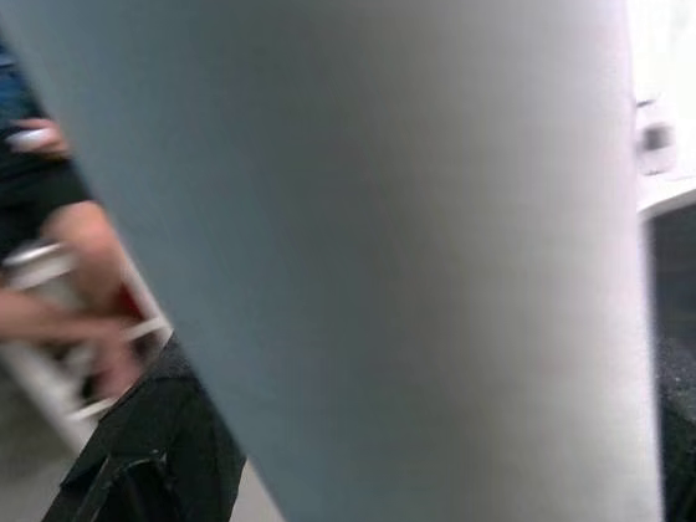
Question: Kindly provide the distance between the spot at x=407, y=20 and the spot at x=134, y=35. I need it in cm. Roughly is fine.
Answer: 2 cm.

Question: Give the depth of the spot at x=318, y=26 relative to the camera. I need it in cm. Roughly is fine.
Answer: 4 cm.

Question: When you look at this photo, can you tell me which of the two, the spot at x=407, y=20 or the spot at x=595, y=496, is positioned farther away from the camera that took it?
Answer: The spot at x=595, y=496.

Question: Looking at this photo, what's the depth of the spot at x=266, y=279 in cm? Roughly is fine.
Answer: 5 cm.

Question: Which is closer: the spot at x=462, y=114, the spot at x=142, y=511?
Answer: The spot at x=462, y=114.

